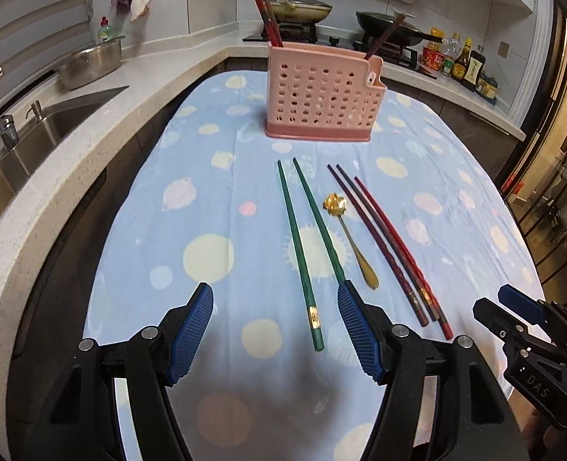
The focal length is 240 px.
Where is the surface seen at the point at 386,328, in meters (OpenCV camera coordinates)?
(0.040, 0.038, 0.080)

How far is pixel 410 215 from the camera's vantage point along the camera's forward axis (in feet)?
0.921

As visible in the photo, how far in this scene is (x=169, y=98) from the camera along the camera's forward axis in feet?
1.252

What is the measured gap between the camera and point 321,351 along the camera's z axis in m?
0.180

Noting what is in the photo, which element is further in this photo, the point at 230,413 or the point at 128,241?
the point at 128,241

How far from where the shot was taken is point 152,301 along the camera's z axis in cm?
18.9

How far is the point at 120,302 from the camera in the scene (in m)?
0.182

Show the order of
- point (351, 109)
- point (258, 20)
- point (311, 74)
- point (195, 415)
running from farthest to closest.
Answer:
point (258, 20) → point (351, 109) → point (311, 74) → point (195, 415)

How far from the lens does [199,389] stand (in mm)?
151

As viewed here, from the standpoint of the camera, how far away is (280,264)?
0.744ft

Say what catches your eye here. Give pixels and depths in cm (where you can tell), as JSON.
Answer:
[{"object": "sink", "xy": [41, 125]}, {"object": "gold spoon", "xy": [350, 237], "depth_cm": 25.3}, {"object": "pink perforated utensil holder", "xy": [322, 92], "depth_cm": 29.2}, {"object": "steel bowl", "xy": [91, 60]}]

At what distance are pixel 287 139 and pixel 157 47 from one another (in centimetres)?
71.2

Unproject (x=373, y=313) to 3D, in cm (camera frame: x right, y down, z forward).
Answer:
(3.7, 3.4, 8.9)

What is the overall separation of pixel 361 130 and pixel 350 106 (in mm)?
58

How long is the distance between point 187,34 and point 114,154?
619mm

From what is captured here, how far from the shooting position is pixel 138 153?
13.89 inches

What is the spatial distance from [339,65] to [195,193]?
25.3cm

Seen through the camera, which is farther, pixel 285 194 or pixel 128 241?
pixel 285 194
